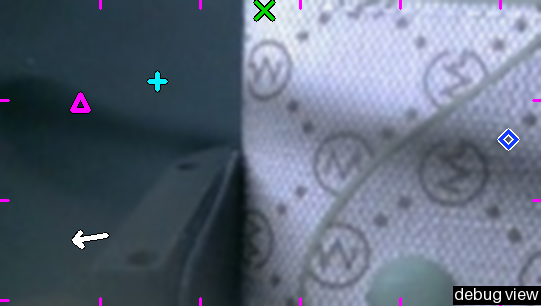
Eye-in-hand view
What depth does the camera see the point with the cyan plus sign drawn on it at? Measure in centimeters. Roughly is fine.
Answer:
I'd say 20 cm.
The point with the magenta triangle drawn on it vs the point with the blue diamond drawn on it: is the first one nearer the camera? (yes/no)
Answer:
No.
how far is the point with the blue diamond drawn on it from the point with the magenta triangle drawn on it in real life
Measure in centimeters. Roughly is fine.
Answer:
My estimate is 18 cm.
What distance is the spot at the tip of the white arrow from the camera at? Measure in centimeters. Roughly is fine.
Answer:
22 cm or so.
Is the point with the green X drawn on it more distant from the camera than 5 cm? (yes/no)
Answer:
Yes.
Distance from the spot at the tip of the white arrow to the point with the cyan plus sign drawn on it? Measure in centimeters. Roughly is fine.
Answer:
That's roughly 6 cm.
